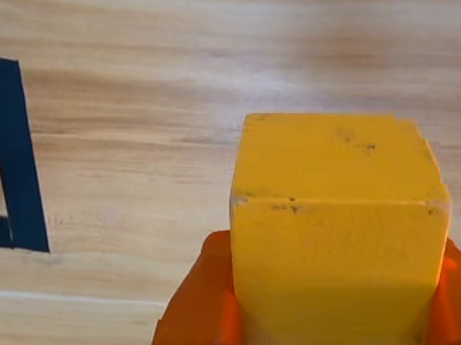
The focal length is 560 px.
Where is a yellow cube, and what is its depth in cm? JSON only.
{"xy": [340, 195], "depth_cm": 10.7}
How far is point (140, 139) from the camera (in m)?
0.268
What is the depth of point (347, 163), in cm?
11.7
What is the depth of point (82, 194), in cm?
28.3
